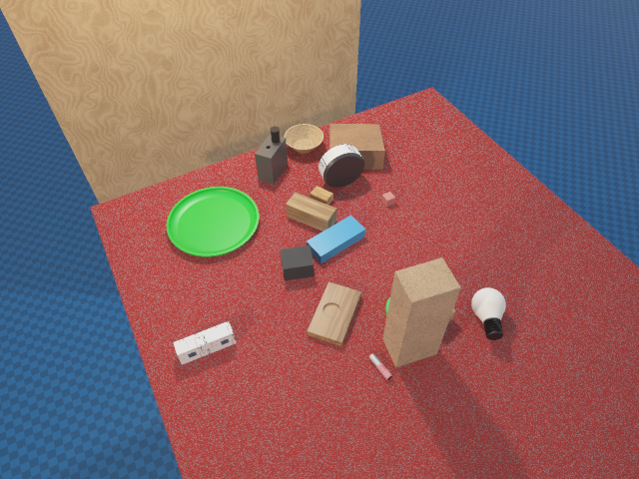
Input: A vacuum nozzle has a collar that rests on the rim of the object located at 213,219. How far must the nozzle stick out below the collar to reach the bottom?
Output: ~0.01 m
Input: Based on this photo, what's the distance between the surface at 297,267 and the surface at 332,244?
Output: ~0.08 m
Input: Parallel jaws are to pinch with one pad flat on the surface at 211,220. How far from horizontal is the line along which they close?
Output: ~90°
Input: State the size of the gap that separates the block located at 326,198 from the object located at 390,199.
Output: ~0.09 m
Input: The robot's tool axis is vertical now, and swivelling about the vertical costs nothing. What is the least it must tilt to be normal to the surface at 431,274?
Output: ~0°
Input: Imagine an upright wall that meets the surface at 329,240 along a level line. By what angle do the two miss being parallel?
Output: ~90°
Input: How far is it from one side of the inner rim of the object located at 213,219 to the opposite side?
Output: ~0.16 m
